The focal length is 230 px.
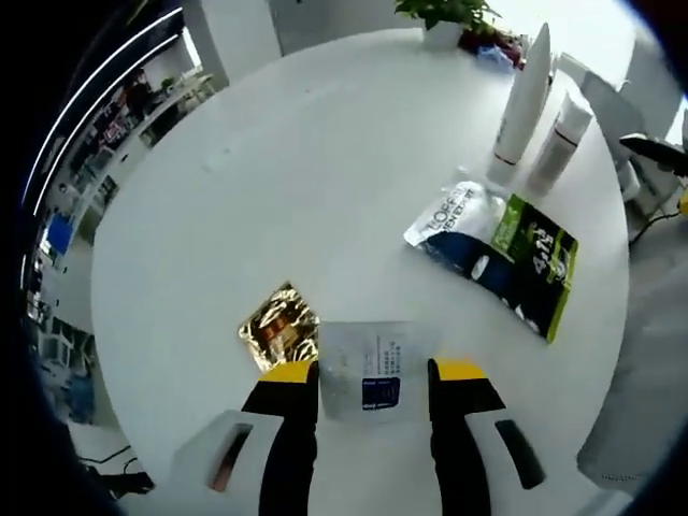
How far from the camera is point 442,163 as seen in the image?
22.1 centimetres

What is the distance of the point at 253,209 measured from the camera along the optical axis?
0.720 feet

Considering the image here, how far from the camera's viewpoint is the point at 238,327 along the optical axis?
0.550 feet

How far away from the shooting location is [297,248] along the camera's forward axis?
19.3 cm

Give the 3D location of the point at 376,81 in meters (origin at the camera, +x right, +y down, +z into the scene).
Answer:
(0.019, -0.361, 0.340)

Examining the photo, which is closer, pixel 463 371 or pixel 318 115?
pixel 463 371

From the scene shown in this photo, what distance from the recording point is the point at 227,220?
0.714 feet

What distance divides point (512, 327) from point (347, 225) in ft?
0.535

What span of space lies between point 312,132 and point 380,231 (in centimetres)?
19.2

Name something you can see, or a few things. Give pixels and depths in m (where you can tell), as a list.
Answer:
- white-and-blue sachet [443, 212]: 0.191 m
- gold sachet [280, 323]: 0.166 m
- green-and-black sachet [534, 263]: 0.160 m
- potted plant [446, 16]
- tall tube [524, 102]: 0.112 m
- translucent sachet [371, 371]: 0.117 m

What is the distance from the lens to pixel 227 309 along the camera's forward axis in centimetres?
17.5

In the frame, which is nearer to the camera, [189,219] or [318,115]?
[189,219]

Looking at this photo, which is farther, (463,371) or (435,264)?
(435,264)

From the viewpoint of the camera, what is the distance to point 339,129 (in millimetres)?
264

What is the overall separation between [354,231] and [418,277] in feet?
0.221

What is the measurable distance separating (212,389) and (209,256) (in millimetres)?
137

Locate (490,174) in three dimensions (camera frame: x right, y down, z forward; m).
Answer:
(0.132, -0.096, 0.203)

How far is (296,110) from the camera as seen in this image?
1.018ft
